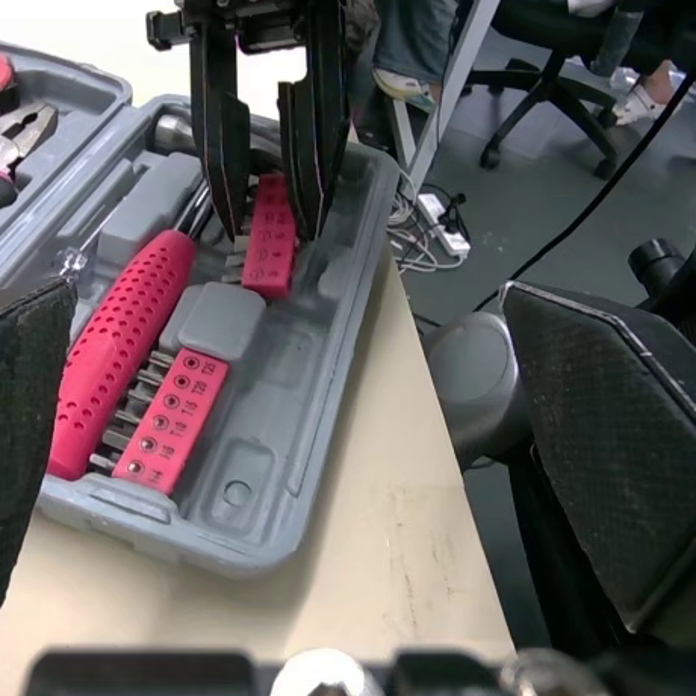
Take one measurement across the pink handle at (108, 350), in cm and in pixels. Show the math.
Actual size ≈ 2.1 cm
Opposite edges: (81, 335), (138, 366)
Size in the image = sqrt((138 - 81)^2 + (366 - 335)^2) = 65 px
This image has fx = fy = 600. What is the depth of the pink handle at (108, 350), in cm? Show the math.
Distance from the camera = focal length * actual size / size in the image = 600 * 2.1 / 65 = 19.4 cm
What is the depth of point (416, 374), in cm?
22.7
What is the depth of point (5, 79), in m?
0.27
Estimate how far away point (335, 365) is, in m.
0.20
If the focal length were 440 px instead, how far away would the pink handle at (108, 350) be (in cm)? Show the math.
Distance from the camera = focal length * actual size / size in the image = 440 * 2.1 / 65 = 14.2 cm
